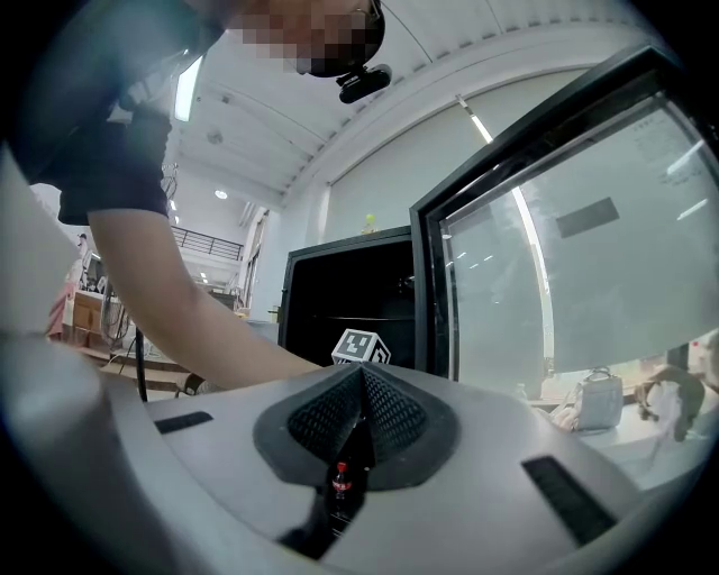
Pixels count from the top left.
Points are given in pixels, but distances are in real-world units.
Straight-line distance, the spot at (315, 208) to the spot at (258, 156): 138 cm.
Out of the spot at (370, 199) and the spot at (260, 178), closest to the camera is the spot at (370, 199).
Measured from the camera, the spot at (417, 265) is 25 cm away.
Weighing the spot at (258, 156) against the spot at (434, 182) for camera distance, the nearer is the spot at (434, 182).
